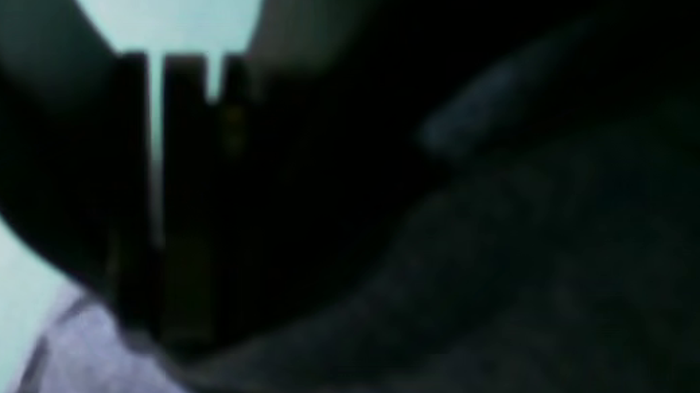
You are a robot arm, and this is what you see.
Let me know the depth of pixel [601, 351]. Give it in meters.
The camera is 0.100 m from pixel [601, 351].

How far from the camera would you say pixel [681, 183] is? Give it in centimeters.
About 10.4 cm from the camera.

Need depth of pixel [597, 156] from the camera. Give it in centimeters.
10.8 cm from the camera.

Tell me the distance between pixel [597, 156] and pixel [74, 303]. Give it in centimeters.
Straight line: 16.2 cm.

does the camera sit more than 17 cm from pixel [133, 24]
yes

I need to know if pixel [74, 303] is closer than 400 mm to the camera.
yes

